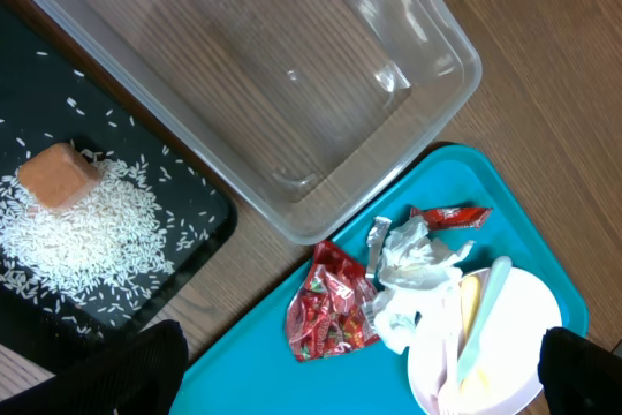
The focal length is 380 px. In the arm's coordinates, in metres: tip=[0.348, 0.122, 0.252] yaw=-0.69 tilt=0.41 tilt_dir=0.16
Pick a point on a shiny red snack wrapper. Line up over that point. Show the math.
Shiny red snack wrapper: pixel (328, 327)
Going straight down, the gripper lands at: (294, 219)
Error right in the image ≈ 0.035 m
Error up in the image ≈ -0.113 m
Image right, in the arm's axes = (cos(yaw), sin(yaw)) = (cos(-0.69), sin(-0.69)) = (0.771, -0.637)
Image up, in the arm's axes = (-sin(yaw), cos(yaw)) = (0.637, 0.771)
Move = error right · image right + error up · image up = 0.035 · (0.771, -0.637) + (-0.113) · (0.637, 0.771) = (-0.045, -0.109) m
New position = tip + move = (0.348, 0.122) + (-0.045, -0.109) = (0.303, 0.013) m
Distance to move = √((-0.045)² + (-0.109)²) = 0.118 m
Already lined up (within 0.02 m)? 0.118 ≥ 0.02, so no
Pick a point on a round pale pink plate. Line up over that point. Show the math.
Round pale pink plate: pixel (525, 315)
Going straight down, the gripper lands at: (294, 219)
Error right in the image ≈ 0.261 m
Error up in the image ≈ -0.132 m
Image right, in the arm's axes = (cos(yaw), sin(yaw)) = (cos(-0.69), sin(-0.69)) = (0.771, -0.637)
Image up, in the arm's axes = (-sin(yaw), cos(yaw)) = (0.637, 0.771)
Move = error right · image right + error up · image up = 0.261 · (0.771, -0.637) + (-0.132) · (0.637, 0.771) = (0.117, -0.268) m
New position = tip + move = (0.348, 0.122) + (0.117, -0.268) = (0.465, -0.146) m
Distance to move = √(0.117² + (-0.268)²) = 0.292 m
Already lined up (within 0.02 m)? 0.292 ≥ 0.02, so no
